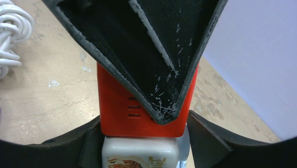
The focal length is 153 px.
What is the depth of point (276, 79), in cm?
50.5
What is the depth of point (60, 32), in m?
0.34
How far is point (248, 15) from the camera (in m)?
0.50
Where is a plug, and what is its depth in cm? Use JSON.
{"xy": [140, 154], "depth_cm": 9.7}
